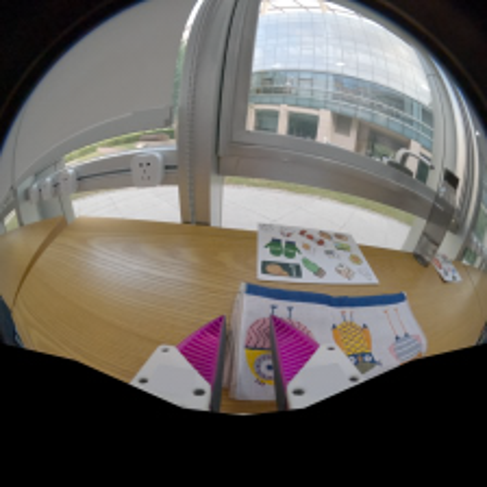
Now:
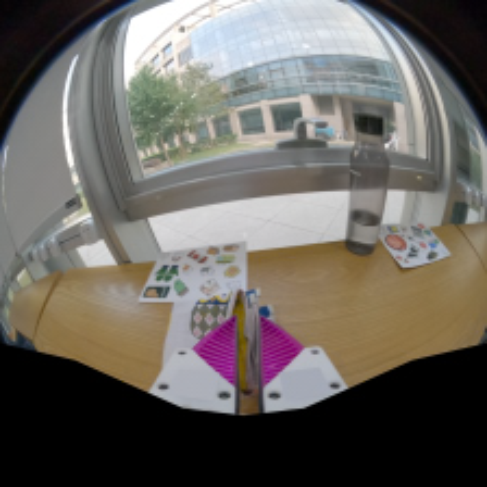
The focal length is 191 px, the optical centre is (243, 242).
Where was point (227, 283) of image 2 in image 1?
[358, 269]
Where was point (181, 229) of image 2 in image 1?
[253, 204]
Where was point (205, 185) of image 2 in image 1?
[336, 169]
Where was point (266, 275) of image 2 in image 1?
[381, 267]
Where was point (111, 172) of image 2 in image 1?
[228, 107]
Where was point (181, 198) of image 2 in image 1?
[303, 171]
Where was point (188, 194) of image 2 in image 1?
[312, 170]
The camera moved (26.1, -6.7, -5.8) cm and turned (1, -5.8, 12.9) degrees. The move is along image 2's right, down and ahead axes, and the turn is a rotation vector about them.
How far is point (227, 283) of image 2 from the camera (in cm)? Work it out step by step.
In image 1: (358, 269)
Lens distortion: too large to triangulate
Depth ~ 32.2 cm
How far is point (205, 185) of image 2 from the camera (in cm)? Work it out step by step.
In image 1: (336, 169)
Lens distortion: too large to triangulate
Depth ~ 37.5 cm
